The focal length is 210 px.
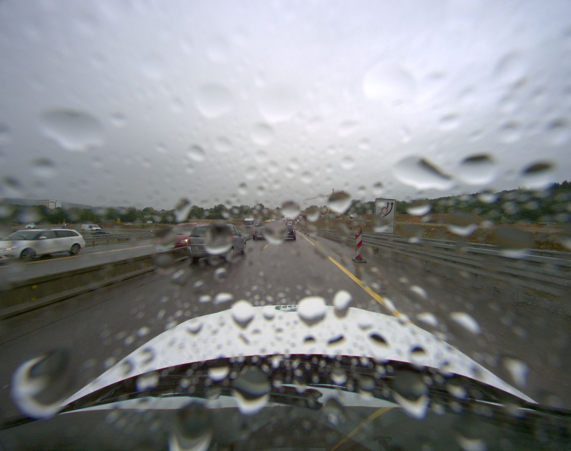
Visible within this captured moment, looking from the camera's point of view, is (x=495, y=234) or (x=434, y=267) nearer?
(x=434, y=267)

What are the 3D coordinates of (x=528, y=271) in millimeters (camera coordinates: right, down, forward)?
(4517, 882, 4034)

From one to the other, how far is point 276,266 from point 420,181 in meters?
9.34

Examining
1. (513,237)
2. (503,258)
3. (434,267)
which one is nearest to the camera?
(503,258)

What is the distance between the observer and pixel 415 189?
38.9 ft

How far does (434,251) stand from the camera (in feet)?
22.1

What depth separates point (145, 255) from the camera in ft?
22.7

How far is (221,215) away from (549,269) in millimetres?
8398

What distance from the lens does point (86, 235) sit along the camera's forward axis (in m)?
13.3

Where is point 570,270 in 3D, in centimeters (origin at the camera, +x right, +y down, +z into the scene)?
(453, 74, 345)

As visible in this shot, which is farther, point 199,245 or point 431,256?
point 199,245

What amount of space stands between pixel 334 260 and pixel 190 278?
18.7ft

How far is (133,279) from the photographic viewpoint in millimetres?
6533

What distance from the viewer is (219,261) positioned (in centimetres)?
786

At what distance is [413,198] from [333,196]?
18.2ft

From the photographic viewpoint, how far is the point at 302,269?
7.28 m

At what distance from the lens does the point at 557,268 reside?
3.60 metres

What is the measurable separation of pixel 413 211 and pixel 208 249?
10835 mm

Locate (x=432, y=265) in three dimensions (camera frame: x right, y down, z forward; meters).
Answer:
(5.56, 1.57, 8.29)

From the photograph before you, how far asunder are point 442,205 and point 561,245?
5.04 m

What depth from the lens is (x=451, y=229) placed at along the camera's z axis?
57.4 ft

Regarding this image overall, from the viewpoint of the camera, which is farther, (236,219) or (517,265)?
(236,219)

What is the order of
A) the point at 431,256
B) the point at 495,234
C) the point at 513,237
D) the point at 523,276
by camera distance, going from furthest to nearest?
1. the point at 495,234
2. the point at 513,237
3. the point at 431,256
4. the point at 523,276
